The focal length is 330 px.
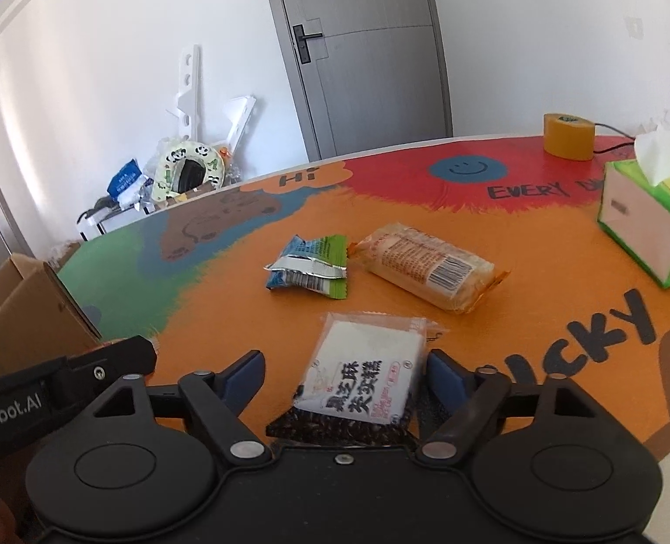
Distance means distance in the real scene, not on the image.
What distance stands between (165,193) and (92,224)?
709 millimetres

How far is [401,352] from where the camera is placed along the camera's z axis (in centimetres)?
12.3

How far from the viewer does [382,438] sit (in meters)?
0.102

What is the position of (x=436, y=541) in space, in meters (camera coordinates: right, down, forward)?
(0.014, 0.039, 0.034)

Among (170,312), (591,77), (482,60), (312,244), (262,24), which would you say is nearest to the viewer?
(312,244)

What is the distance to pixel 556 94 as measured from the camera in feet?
2.376

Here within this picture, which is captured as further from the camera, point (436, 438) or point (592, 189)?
point (592, 189)

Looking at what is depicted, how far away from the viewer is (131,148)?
1616mm

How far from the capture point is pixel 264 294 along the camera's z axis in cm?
23.6

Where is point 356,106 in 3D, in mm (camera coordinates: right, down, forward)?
(111, -906, 1630)

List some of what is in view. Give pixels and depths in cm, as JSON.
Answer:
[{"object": "white sesame-candy packet", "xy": [366, 374], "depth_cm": 11.9}]

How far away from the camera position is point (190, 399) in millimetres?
74

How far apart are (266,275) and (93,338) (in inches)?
5.57

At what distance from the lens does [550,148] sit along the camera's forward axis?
34.6 centimetres

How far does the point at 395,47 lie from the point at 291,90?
2.017ft

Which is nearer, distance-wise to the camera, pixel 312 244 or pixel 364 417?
pixel 364 417

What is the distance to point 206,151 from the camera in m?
1.407

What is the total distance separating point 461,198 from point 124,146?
6.729 ft
